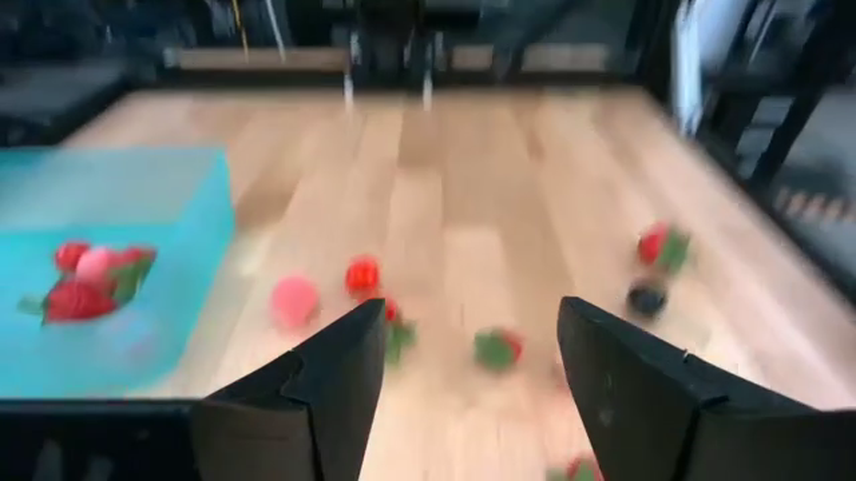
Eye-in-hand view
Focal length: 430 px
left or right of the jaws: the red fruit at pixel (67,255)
Left
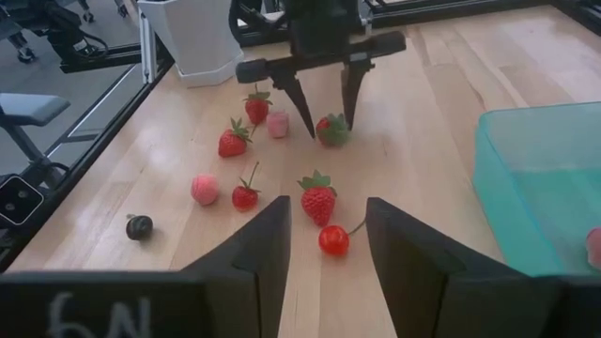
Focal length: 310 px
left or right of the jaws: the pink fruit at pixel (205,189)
Left
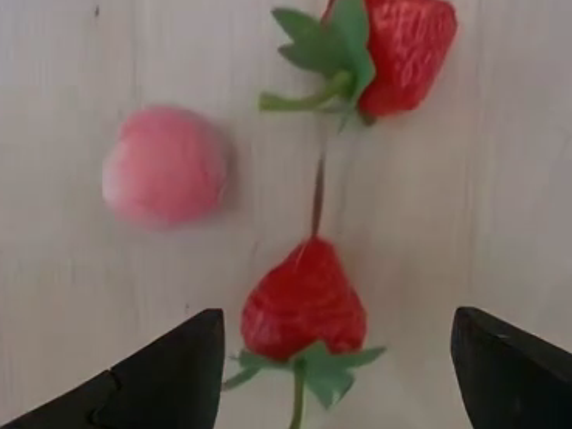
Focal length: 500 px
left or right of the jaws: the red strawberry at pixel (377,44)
Right
